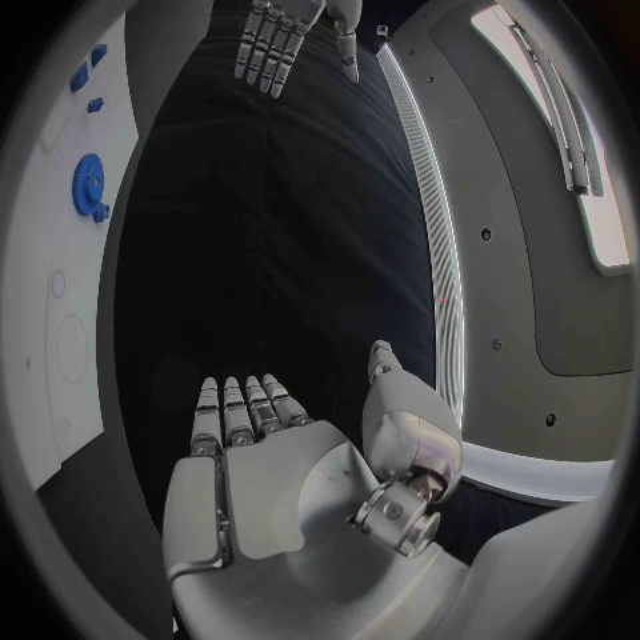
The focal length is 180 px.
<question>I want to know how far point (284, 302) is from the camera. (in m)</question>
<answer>Approx. 0.616 m.</answer>
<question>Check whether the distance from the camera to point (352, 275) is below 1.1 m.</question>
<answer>Yes.</answer>
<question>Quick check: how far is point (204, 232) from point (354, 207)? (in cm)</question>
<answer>Approx. 64.9 cm.</answer>
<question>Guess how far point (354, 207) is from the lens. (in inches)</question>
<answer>Approx. 30.8 in.</answer>
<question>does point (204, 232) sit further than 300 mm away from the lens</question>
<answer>Yes.</answer>
